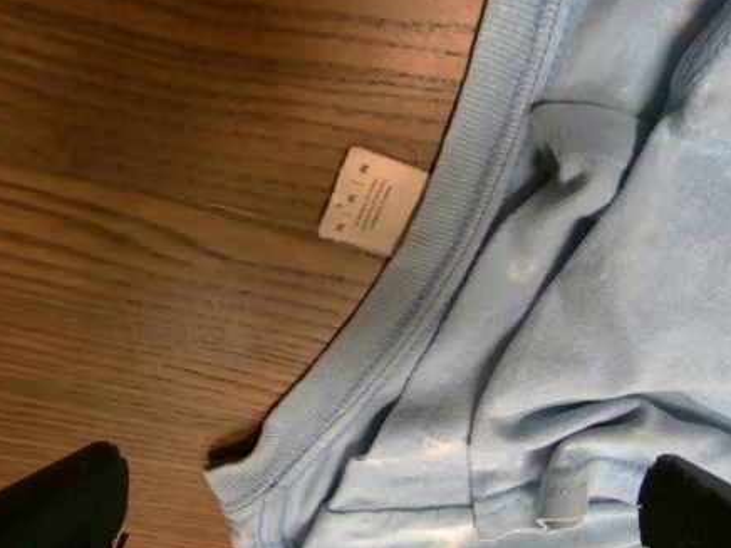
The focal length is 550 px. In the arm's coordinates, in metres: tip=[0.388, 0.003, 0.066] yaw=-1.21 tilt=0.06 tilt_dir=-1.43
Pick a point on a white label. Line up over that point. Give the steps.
White label: pixel (379, 185)
Spot straight below the gripper: (369, 282)
Offset right in the picture ≈ 0.004 m
Offset up in the picture ≈ 0.030 m
Picture right, in the arm's axes = (cos(yaw), sin(yaw)) = (cos(-1.21), sin(-1.21)) = (0.353, -0.936)
Picture up, in the arm's axes = (-sin(yaw), cos(yaw)) = (0.936, 0.353)
Move = offset right × picture right + offset up × picture up = 0.004 × (0.353, -0.936) + 0.030 × (0.936, 0.353) = (0.029, 0.007) m
New position = tip + move = (0.388, 0.003) + (0.029, 0.007) = (0.417, 0.010) m
Distance to move = √(0.029² + 0.007²) = 0.030 m
Lined up already (within 0.02 m)? 0.030 ≥ 0.02, so no
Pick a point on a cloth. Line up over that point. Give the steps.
Cloth: pixel (644, 302)
Spot straight below the gripper: (369, 282)
Offset right in the picture ≈ 0.084 m
Offset up in the picture ≈ -0.007 m
Picture right, in the arm's axes = (cos(yaw), sin(yaw)) = (cos(-1.21), sin(-1.21)) = (0.353, -0.936)
Picture up, in the arm's axes = (-sin(yaw), cos(yaw)) = (0.936, 0.353)
Move = offset right × picture right + offset up × picture up = 0.084 × (0.353, -0.936) + (-0.007) × (0.936, 0.353) = (0.023, -0.081) m
New position = tip + move = (0.388, 0.003) + (0.023, -0.081) = (0.411, -0.078) m
Distance to move = √(0.023² + (-0.081)²) = 0.084 m
Lined up already (within 0.02 m)? 0.084 ≥ 0.02, so no
